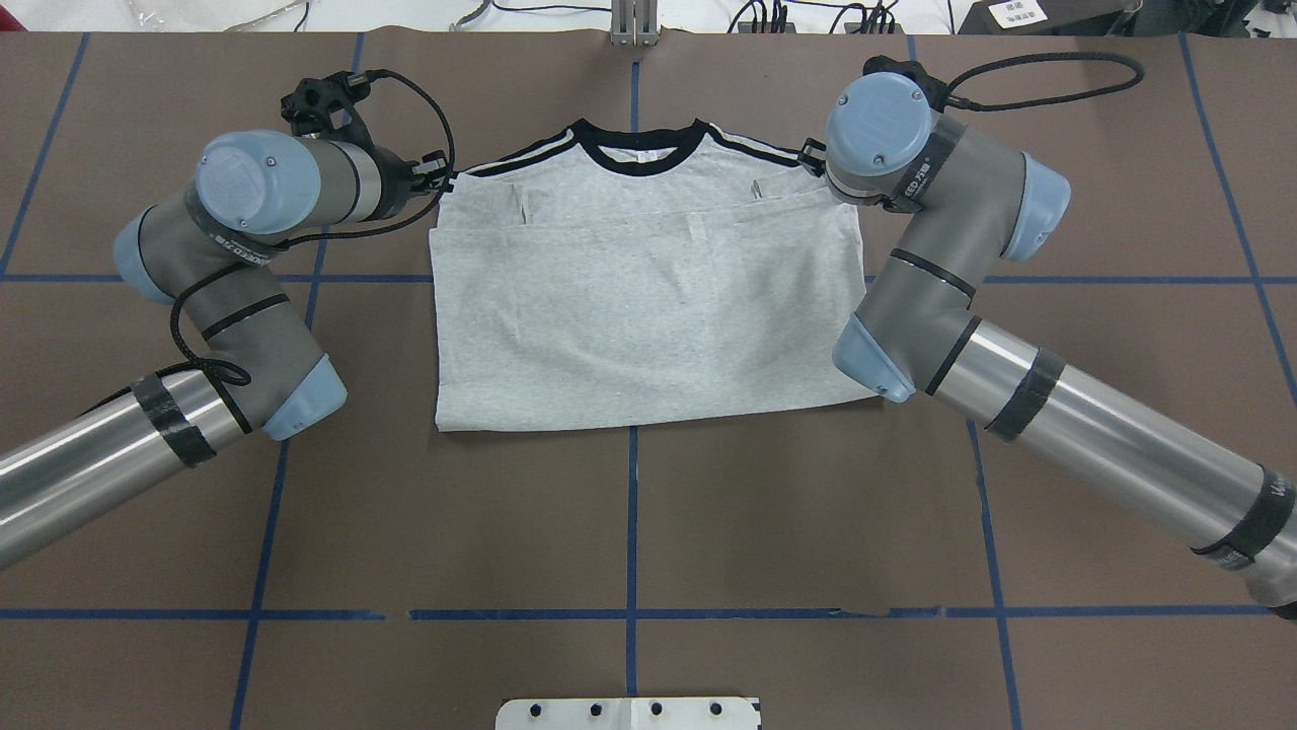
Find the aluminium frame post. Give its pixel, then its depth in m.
(632, 22), 0.992 m
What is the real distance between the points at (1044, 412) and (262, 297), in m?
0.63
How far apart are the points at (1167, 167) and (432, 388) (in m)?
1.02
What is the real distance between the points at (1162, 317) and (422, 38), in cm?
106.8
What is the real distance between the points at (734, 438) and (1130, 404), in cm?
40.2
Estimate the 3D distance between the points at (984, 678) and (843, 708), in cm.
15.2
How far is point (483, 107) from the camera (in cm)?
98.9
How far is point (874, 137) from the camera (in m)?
0.54
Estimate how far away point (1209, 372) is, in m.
0.86
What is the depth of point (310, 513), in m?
0.79
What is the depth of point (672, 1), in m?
1.20
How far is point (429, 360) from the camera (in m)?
0.86
